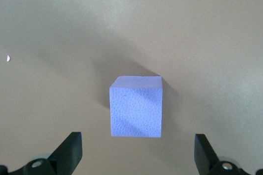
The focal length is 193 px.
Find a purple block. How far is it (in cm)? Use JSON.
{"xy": [136, 106], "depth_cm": 21.7}
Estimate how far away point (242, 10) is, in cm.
25.3
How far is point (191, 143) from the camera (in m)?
0.287
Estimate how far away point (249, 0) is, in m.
0.250
